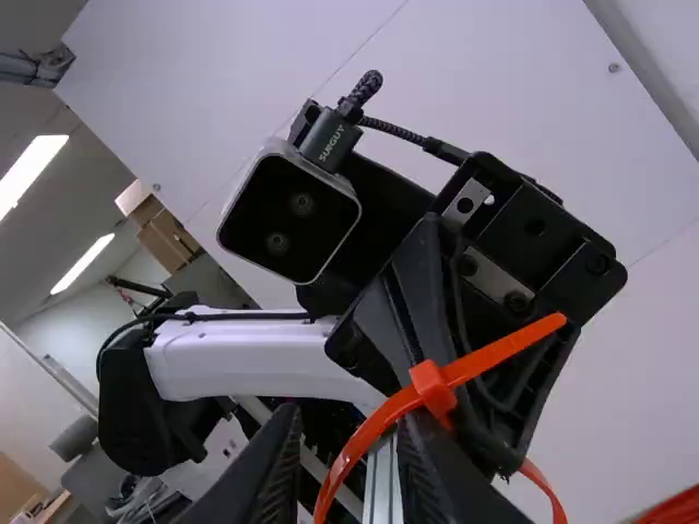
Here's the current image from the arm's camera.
the surface at (496, 316) or the surface at (387, 507) in front = the surface at (496, 316)
true distance the surface at (588, 185) to the surface at (387, 507) = 635 mm
farther from lens, the surface at (49, 474) or the surface at (588, 185) = the surface at (49, 474)
depth reading for the surface at (113, 304) = 4692 mm
depth of the surface at (51, 261) = 3915 mm
line length the surface at (496, 316) to the surface at (49, 474) = 4397 mm
the surface at (198, 438) camera distance = 350 mm
the surface at (51, 261) → the surface at (198, 438) length = 4436 mm
